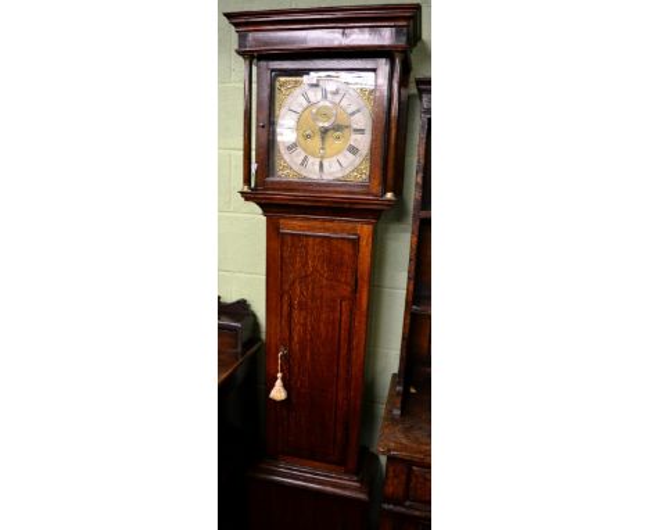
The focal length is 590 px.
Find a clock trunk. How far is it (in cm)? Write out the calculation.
Location: (316, 336)
Edges: (314, 464), (319, 219)
Span in the image = √((319 - 314)² + (464 - 219)²) = 245 px
Actual span ≈ 77.0 cm
Distance = focal length · actual span / span in the image = 590 · 77.0 / 245 = 185.4 cm
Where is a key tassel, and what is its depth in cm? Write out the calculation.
Location: (278, 383)
Edges: (278, 400), (282, 348)
Span in the image = √((282 - 278)² + (400 - 348)²) = 52 px
Actual span ≈ 16.4 cm
Distance = focal length · actual span / span in the image = 590 · 16.4 / 52 = 186.1 cm
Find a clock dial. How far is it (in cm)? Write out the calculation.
Location: (325, 125)
Edges: (314, 178), (334, 72)
Span in the image = √((334 - 314)² + (178 - 72)²) = 108 px
Actual span ≈ 31.7 cm
Distance = focal length · actual span / span in the image = 590 · 31.7 / 108 = 173.2 cm
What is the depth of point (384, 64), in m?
1.65
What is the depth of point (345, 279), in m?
1.81
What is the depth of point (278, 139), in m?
1.79
